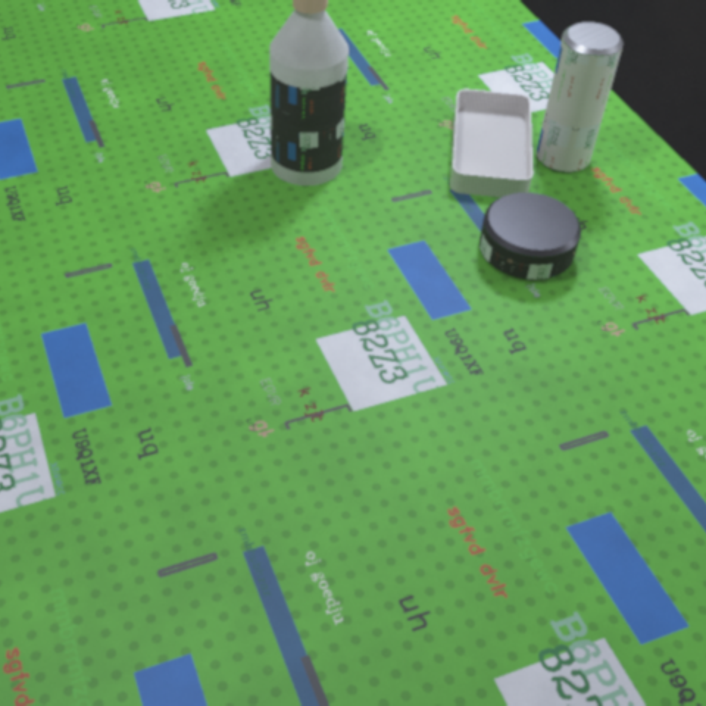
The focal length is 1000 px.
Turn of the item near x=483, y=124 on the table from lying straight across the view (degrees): 84
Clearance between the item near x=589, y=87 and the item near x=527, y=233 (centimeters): 8
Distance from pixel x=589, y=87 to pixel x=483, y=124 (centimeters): 14
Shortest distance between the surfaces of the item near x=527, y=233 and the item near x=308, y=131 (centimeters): 15
